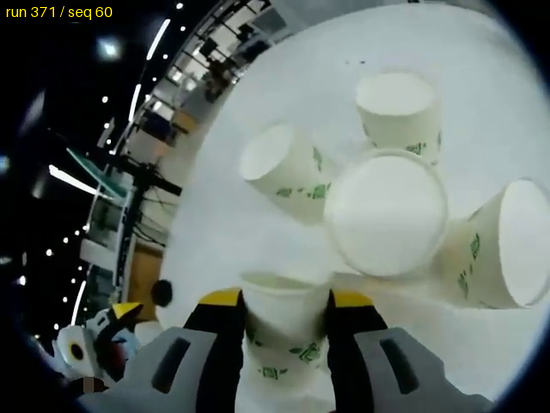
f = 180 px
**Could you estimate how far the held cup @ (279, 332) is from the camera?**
About 7.9 cm from the camera.

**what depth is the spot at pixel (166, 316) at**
The camera is 31.8 cm from the spot at pixel (166, 316).

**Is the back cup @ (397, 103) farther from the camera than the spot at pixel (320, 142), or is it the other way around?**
That's the spot at pixel (320, 142).

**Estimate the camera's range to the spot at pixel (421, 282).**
The depth is 9.8 cm.

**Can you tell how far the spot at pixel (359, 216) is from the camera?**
About 6.6 cm.

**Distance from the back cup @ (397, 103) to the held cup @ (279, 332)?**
They're about 13.3 cm apart.

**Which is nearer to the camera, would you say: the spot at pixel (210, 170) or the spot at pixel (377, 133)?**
Closer: the spot at pixel (377, 133)

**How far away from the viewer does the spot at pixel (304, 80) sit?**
It's about 29.5 cm away.

